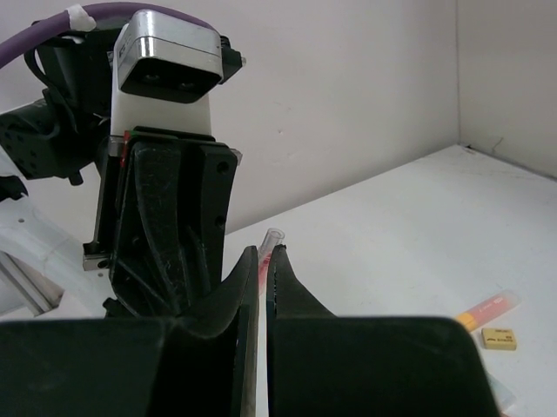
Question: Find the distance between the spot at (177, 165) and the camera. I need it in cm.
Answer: Approx. 18.1 cm.

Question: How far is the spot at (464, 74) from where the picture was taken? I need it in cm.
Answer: Approx. 79.6 cm.

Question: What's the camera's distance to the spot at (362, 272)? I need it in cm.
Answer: Approx. 56.9 cm.

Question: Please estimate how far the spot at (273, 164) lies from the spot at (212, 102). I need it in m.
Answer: Approx. 0.185 m.

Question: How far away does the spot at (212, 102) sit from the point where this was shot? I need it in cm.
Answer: Approx. 66.2 cm.

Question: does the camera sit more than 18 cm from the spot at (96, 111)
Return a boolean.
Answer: True

